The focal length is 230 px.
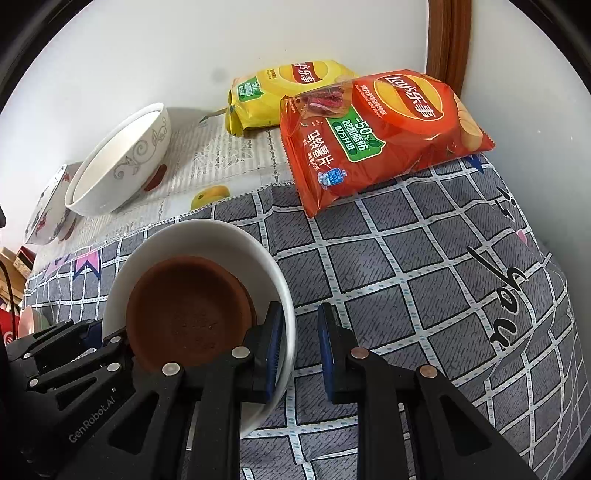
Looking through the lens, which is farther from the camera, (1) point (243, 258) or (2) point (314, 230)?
(2) point (314, 230)

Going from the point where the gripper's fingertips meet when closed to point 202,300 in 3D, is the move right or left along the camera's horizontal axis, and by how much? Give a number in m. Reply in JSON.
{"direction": "left", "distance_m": 0.055}

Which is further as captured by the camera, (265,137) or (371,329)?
(265,137)

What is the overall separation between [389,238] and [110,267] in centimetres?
27.3

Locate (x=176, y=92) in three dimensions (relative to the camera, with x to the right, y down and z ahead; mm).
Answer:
(-194, -251, 253)

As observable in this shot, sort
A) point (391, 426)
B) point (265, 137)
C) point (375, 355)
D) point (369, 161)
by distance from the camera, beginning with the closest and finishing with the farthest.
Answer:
point (391, 426), point (375, 355), point (369, 161), point (265, 137)

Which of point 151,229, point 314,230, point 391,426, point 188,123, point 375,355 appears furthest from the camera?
point 188,123

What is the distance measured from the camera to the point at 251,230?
0.171 meters

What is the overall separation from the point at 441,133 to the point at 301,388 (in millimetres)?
206

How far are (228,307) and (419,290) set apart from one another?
0.116m

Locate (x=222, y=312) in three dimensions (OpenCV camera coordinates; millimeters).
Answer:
(-42, 33, 117)

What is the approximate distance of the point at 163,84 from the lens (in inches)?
9.17

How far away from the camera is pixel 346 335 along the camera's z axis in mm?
86

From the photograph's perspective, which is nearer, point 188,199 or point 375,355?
point 375,355

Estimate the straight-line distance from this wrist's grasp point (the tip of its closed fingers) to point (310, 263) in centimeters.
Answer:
3.7

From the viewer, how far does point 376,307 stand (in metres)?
0.132

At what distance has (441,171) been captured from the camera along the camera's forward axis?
177 mm

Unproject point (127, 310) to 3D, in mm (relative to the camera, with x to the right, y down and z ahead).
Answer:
(-95, 33, 97)

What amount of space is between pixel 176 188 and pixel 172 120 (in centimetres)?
18.2

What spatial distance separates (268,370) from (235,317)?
5.0 cm

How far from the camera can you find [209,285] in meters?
0.116

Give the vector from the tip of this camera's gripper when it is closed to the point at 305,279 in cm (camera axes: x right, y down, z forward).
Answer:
(0.2, -1.8, 1.9)

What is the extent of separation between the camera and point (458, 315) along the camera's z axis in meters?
0.114

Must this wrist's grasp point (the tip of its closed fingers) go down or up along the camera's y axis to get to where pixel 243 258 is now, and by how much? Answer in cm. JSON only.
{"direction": "up", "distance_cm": 3.3}

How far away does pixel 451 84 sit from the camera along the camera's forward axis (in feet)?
0.835

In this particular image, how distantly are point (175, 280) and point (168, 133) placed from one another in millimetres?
223

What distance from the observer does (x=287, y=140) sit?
170mm
